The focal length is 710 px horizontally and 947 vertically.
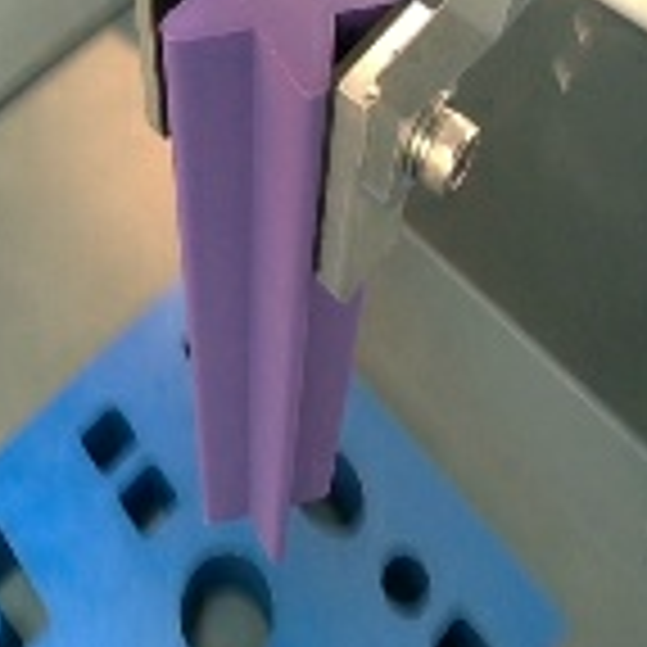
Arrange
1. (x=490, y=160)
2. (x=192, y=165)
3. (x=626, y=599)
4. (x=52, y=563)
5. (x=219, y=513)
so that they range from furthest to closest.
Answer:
1. (x=490, y=160)
2. (x=626, y=599)
3. (x=52, y=563)
4. (x=219, y=513)
5. (x=192, y=165)

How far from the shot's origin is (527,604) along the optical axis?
1.104 feet

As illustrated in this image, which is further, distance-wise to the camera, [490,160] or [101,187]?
[101,187]

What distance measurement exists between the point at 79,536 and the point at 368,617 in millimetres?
138

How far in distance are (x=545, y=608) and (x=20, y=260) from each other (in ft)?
1.133

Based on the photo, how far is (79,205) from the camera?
0.471m

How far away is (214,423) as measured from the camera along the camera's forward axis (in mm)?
181

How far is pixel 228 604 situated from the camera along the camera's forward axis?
1.200ft

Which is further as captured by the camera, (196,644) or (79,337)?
(79,337)

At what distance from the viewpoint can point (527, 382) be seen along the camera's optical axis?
447 mm

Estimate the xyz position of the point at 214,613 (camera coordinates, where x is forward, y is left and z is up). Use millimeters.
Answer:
(363, 57, -113)

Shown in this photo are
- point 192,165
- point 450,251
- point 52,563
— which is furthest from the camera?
point 450,251

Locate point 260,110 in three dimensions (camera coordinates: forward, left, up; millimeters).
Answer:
(125, 11, 28)

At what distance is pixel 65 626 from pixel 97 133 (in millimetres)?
288

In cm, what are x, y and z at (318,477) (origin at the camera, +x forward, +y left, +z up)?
(20.5, 0.2, -3.3)

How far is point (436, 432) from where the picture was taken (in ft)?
1.401

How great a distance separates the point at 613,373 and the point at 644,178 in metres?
0.100

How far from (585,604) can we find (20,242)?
1.241 ft

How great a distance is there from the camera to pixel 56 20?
545mm

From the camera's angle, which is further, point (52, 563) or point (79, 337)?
point (79, 337)

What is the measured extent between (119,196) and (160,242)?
43 millimetres

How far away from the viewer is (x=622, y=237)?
389mm

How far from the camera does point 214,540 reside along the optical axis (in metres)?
0.331
